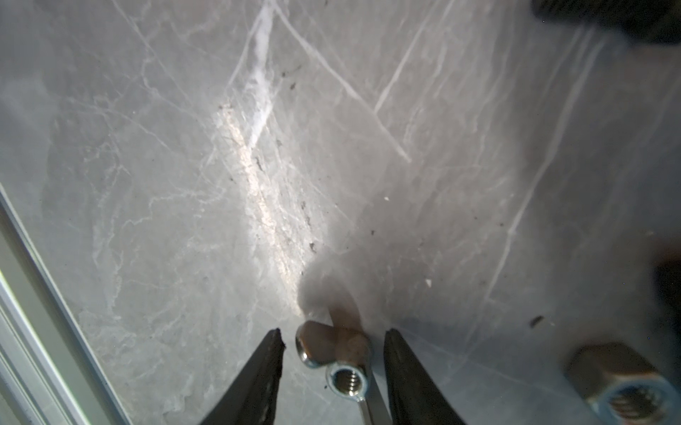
Operator: What distance is there between point (611, 353) and the silver wing nut seen at (333, 350)?
Robot: about 99 millimetres
Operator: So is the silver wing nut seen at (333, 350) further from the camera than 59 millimetres, would you say? Yes or no?
Robot: yes
Operator: Which is at less depth: point (63, 230) or point (175, 105)?
Robot: point (175, 105)
Operator: Could you tell me how far apart point (90, 345) and point (565, 349) really are?
Robot: about 245 millimetres
Operator: Give the 3D distance separating point (63, 230) and point (175, 105).
Robot: about 99 millimetres
Operator: Range to point (611, 353)?
Robot: about 84 millimetres
Operator: Which is at less depth: point (90, 345) or point (565, 349)?
Robot: point (565, 349)
Operator: Compute the depth of point (538, 378) in camera coordinates.
Robot: about 95 millimetres
